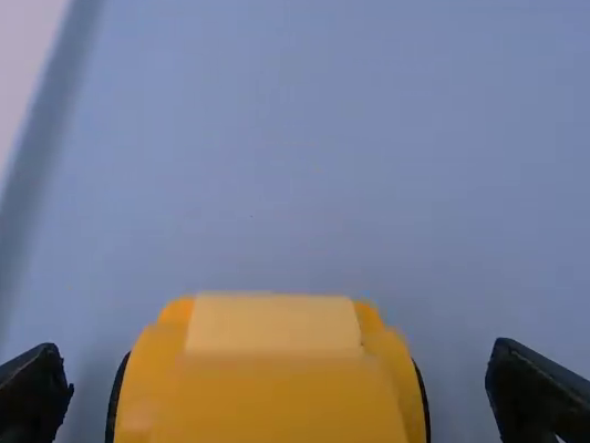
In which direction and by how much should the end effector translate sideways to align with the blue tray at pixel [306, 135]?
0.4 in right.
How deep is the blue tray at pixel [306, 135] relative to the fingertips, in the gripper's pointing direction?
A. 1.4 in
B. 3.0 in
B
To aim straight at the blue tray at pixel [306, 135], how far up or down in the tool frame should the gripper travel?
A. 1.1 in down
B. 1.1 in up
B
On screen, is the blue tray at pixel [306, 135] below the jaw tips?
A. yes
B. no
B
